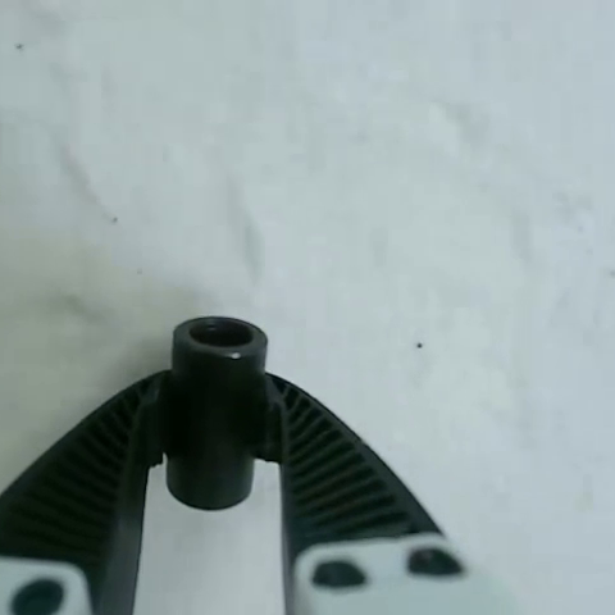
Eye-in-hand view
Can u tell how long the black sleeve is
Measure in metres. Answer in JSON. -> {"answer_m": 0.043}
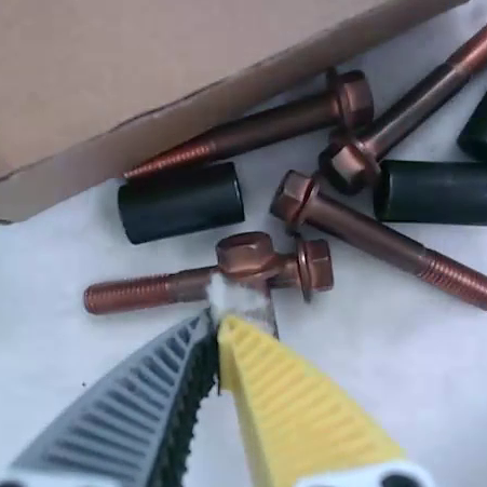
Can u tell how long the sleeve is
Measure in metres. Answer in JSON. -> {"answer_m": 0.037}
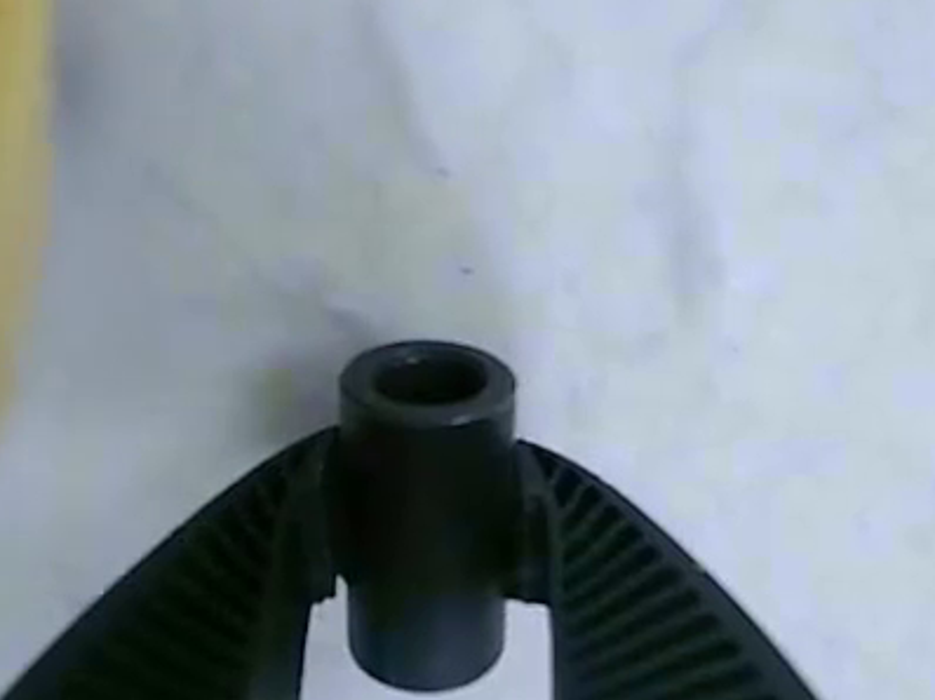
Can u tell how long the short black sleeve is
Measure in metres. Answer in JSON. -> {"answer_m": 0.042}
